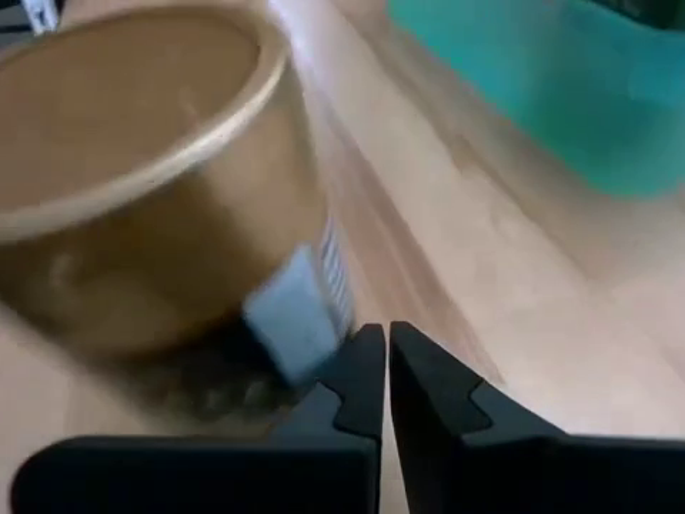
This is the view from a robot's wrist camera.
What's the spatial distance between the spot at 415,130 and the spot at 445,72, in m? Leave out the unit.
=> 0.058
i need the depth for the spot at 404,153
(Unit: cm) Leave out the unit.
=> 22.2
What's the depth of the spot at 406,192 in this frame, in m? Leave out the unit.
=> 0.204
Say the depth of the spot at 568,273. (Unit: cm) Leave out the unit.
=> 16.3
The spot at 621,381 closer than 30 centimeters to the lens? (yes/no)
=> Yes.
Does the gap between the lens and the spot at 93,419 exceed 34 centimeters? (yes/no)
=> No.
